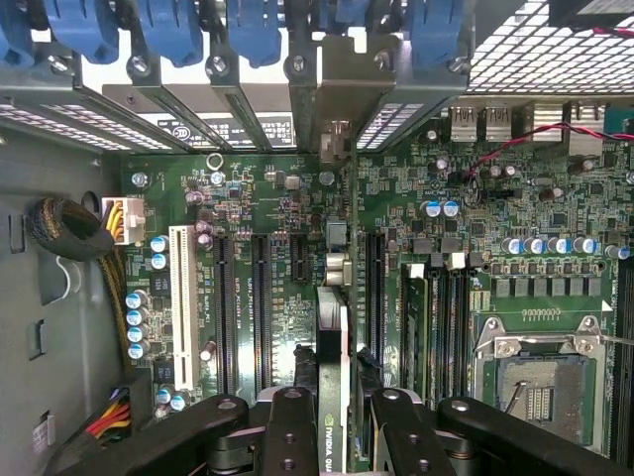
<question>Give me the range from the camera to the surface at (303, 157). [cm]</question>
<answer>20.9 cm</answer>
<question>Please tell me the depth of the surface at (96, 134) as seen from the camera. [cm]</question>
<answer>15.5 cm</answer>
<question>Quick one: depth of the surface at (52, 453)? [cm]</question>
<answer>16.0 cm</answer>
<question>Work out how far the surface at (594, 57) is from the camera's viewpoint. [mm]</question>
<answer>131 mm</answer>
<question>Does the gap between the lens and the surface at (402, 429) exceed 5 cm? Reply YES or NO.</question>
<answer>YES</answer>
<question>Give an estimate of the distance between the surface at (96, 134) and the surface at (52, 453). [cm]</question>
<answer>13.3 cm</answer>
